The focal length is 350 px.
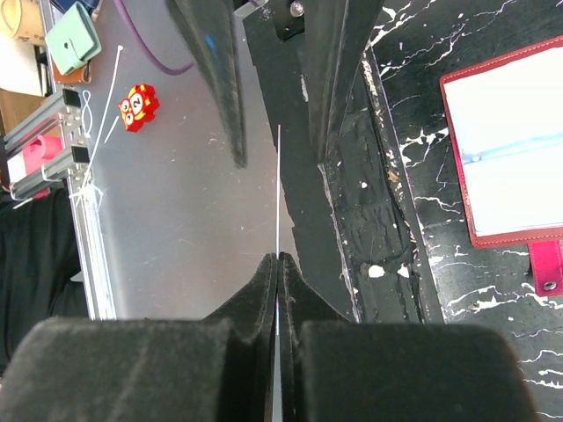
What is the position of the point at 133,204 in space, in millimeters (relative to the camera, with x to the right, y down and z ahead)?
(-243, -17, 563)

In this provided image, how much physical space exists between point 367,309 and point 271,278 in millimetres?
284

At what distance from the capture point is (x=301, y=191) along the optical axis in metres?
0.398

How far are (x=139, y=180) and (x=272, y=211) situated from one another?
0.259 meters

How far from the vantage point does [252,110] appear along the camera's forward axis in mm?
430

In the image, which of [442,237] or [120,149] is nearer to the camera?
[442,237]

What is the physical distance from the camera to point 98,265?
0.620 m

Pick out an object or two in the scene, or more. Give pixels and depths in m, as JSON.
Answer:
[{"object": "tabletop", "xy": [413, 53], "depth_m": 0.329}]

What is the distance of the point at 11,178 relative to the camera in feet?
2.510

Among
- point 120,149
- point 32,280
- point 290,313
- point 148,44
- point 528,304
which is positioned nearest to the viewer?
point 290,313

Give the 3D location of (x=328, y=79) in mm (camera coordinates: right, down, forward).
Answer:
(16, -45, 115)

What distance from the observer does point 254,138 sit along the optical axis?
1.408 ft

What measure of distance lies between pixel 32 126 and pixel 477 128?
2.592ft

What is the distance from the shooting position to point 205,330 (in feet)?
0.108

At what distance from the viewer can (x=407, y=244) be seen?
0.342 m

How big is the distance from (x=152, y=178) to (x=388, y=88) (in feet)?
1.210

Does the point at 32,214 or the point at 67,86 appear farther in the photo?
the point at 32,214

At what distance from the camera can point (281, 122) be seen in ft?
1.340
